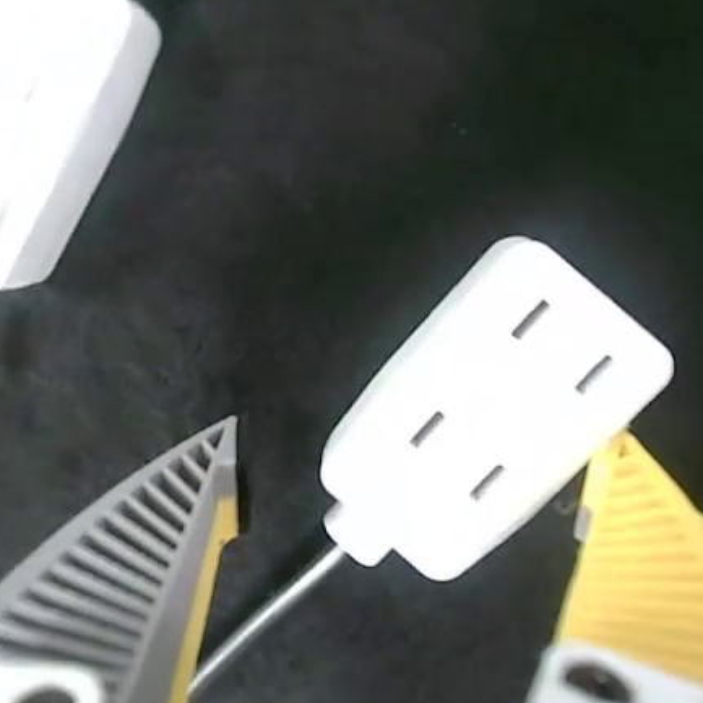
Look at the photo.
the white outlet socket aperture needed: 32 mm.
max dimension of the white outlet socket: 56 mm.
